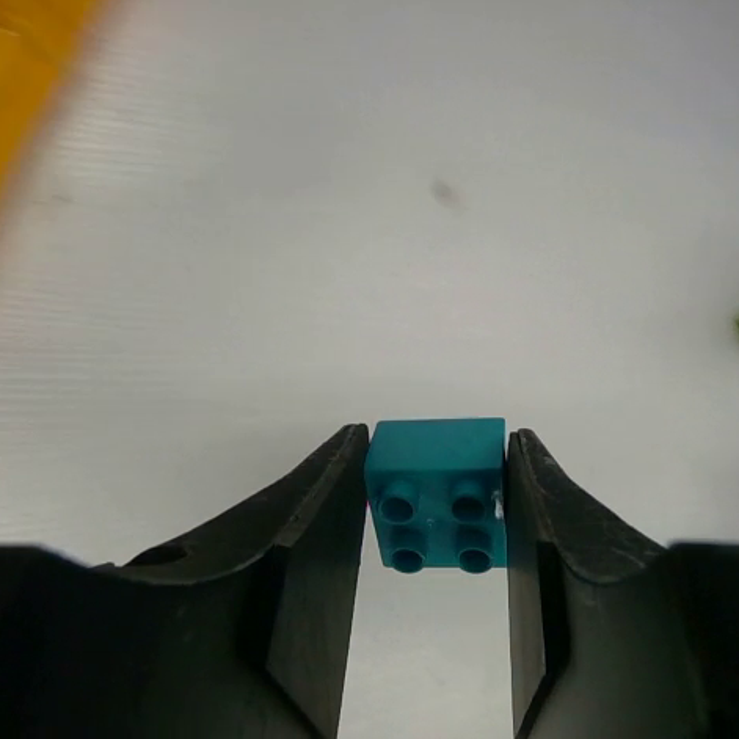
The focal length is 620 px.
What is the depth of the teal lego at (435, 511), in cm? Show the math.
Actual size ≈ 3.4 cm
Edge pixels: (434, 420), (436, 567)
Size in pixels = √((436 - 434)² + (567 - 420)²) = 147 px
Distance = focal length · actual size / size in pixels = 620 · 3.4 / 147 = 14.3 cm
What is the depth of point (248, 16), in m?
0.29
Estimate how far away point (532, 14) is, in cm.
36.7
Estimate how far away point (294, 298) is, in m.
0.32
